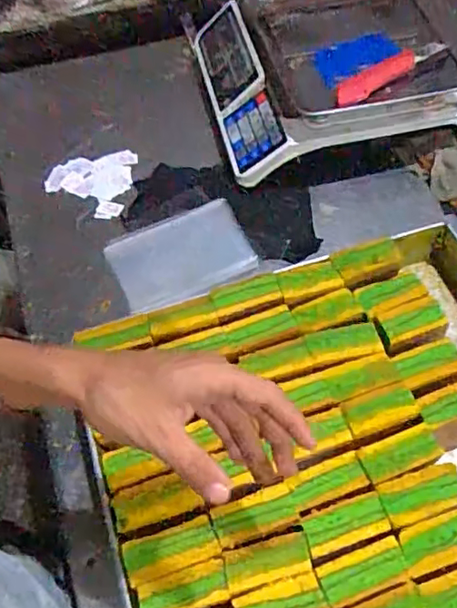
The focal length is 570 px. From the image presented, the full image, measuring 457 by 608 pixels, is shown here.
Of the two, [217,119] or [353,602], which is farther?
[217,119]

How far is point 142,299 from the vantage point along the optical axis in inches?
30.31

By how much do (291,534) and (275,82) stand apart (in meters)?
0.588

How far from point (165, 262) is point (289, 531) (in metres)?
0.410

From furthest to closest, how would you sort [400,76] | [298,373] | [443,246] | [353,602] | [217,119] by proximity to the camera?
1. [217,119]
2. [400,76]
3. [443,246]
4. [298,373]
5. [353,602]

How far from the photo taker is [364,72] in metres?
0.741

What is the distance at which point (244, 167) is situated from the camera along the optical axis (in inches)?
30.71

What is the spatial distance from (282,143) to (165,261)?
21.5cm

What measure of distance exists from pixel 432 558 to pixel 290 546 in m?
0.120

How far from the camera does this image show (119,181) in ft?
2.766

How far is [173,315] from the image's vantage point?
2.041 ft

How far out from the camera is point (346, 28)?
0.890m

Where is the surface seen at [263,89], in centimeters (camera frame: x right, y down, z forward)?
(5.1, -29.3, 79.8)

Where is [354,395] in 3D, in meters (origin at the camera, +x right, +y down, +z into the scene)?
(0.125, 0.089, 0.540)

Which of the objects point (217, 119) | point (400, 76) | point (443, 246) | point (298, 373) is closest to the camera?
point (298, 373)

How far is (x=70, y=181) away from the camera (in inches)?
33.49

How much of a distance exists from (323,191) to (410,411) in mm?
385

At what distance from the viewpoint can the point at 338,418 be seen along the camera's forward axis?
0.528 metres

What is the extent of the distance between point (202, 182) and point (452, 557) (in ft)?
1.899

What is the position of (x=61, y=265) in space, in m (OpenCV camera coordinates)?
(-0.215, -0.049, 0.792)

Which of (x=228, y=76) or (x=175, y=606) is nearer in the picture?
(x=175, y=606)

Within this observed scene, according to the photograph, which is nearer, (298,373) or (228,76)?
(298,373)

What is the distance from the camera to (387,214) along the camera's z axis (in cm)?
78.7
